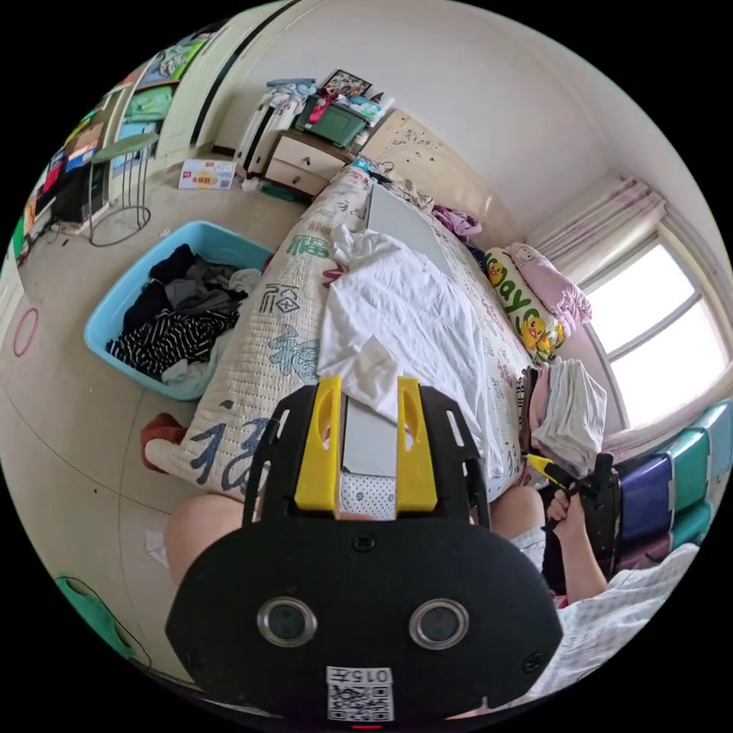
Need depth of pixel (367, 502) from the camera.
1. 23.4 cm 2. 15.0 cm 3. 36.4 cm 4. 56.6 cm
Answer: 1.
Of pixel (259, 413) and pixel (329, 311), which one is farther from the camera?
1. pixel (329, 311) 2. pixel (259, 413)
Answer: 1.
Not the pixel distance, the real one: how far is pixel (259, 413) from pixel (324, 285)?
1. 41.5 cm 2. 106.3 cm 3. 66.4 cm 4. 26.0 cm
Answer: 4.
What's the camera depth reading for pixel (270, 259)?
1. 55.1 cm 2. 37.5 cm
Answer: 1.
